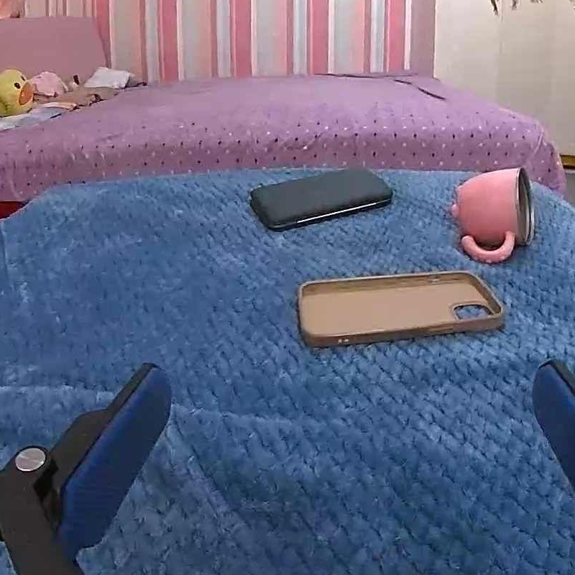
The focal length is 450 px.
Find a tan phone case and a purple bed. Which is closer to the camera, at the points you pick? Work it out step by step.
Tan phone case: pixel (399, 306), depth ≈ 32.9 cm
Purple bed: pixel (242, 131), depth ≈ 108.7 cm
Depths: 32.9 < 108.7
Closer: tan phone case
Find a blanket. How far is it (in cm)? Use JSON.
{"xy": [277, 468], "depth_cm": 19.5}
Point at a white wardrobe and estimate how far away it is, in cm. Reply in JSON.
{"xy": [530, 24], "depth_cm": 222.6}
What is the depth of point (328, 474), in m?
0.19
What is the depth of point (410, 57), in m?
2.85
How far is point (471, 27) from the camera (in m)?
2.23
